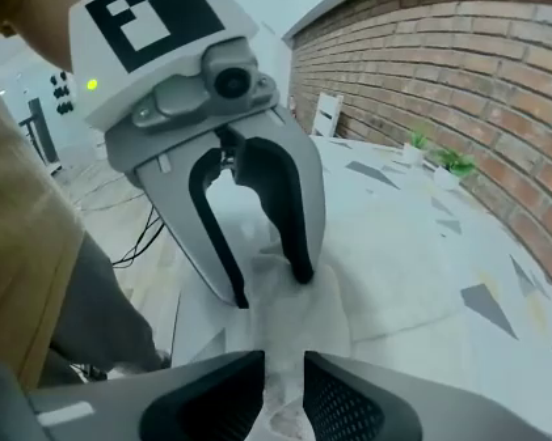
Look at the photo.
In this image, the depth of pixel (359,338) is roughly 0.118 meters.
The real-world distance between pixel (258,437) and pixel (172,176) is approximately 0.147 meters.
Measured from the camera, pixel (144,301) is 0.826 meters away.
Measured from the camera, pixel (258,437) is 0.066 meters away.
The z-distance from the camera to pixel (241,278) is 0.103 meters.
